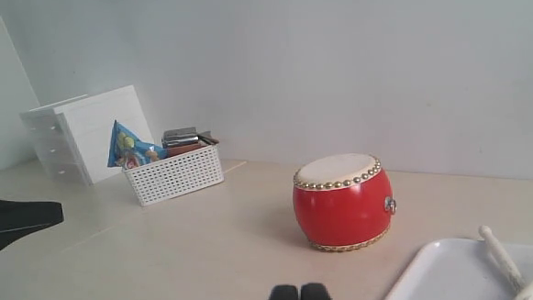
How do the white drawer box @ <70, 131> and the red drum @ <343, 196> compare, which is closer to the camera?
The red drum.
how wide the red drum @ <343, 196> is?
5.2 inches.
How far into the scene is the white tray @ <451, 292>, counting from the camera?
18.9 inches.
